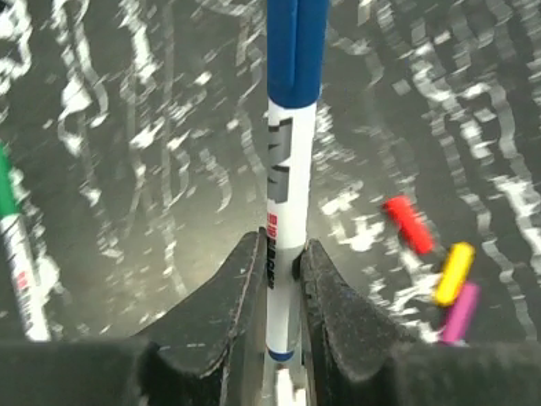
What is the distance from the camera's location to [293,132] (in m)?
0.115

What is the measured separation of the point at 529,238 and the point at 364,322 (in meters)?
0.338

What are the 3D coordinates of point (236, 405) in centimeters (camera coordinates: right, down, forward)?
(-0.5, 2.9, 7.9)

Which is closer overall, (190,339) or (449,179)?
(190,339)

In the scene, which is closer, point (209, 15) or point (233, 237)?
point (233, 237)

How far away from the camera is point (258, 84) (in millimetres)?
359

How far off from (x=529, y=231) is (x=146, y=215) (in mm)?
266

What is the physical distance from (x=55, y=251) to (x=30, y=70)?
0.364 feet

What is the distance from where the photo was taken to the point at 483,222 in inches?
14.74

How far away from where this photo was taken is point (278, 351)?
0.171 meters

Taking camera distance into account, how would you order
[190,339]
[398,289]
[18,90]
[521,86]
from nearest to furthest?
[190,339], [18,90], [398,289], [521,86]

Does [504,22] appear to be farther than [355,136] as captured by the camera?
Yes

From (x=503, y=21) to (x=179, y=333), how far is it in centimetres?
42.7

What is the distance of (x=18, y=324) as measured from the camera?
29.5 centimetres

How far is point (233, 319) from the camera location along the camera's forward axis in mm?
90

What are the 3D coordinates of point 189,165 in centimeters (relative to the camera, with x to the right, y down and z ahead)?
(-5.0, -2.3, 33.6)

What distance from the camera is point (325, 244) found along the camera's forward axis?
1.129ft

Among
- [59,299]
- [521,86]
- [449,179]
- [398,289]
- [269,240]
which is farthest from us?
[521,86]

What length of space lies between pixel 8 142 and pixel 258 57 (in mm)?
164

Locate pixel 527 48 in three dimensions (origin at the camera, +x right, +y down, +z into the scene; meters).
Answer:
(0.207, -0.124, 0.421)

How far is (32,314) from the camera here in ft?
0.947

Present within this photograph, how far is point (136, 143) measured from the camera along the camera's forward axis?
0.331 meters

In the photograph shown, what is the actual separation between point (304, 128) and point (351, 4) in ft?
1.016
